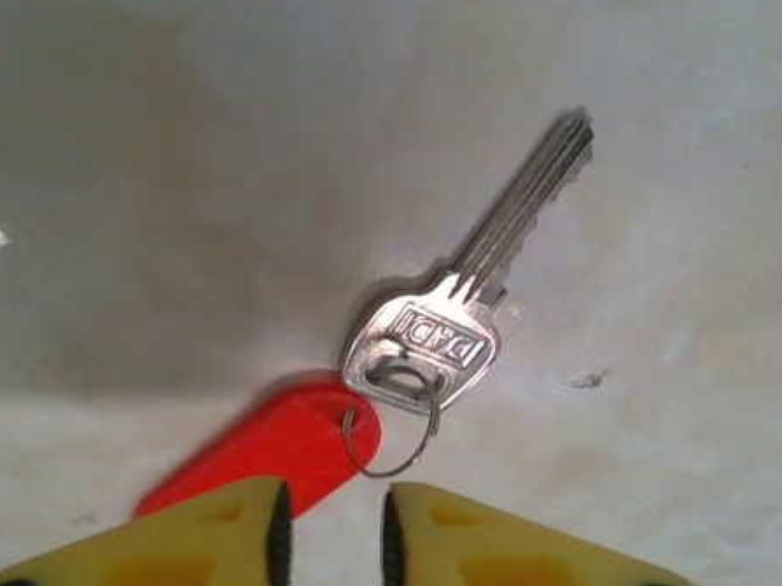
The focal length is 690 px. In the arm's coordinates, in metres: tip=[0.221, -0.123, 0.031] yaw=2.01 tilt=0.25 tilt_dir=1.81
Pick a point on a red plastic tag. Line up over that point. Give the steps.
Red plastic tag: at (258, 452)
Going straight down, the gripper lands at: (309, 425)
Error right in the picture ~ -0.008 m
Error up in the picture ~ -0.004 m
Picture right, in the arm's axes = (cos(yaw), sin(yaw)) = (cos(2.01), sin(2.01)) = (-0.425, 0.905)
Picture up, in the arm's axes = (-sin(yaw), cos(yaw)) = (-0.905, -0.425)
Move = error right * picture right + error up * picture up = -0.008 * (-0.425, 0.905) + (-0.004) * (-0.905, -0.425) = (0.007, -0.006) m
Goal = tip + move = (0.221, -0.123) + (0.007, -0.006) = (0.228, -0.129) m
Distance to move = sqrt(0.007**2 + (-0.006)**2) = 0.009 m
Lined up before moving (within 0.02 m)? 0.009 < 0.02, so yes
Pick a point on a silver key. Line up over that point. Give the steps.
Silver key: at (457, 319)
Going straight down, the gripper lands at: (309, 425)
Error right in the picture ~ 0.024 m
Error up in the picture ~ 0.015 m
Picture right, in the arm's axes = (cos(yaw), sin(yaw)) = (cos(2.01), sin(2.01)) = (-0.425, 0.905)
Picture up, in the arm's axes = (-sin(yaw), cos(yaw)) = (-0.905, -0.425)
Move = error right * picture right + error up * picture up = 0.024 * (-0.425, 0.905) + 0.015 * (-0.905, -0.425) = (-0.024, 0.015) m
Goal = tip + move = (0.221, -0.123) + (-0.024, 0.015) = (0.197, -0.108) m
Distance to move = sqrt((-0.024)**2 + 0.015**2) = 0.028 m
Lined up before moving (within 0.02 m)? 0.028 >= 0.02, so no
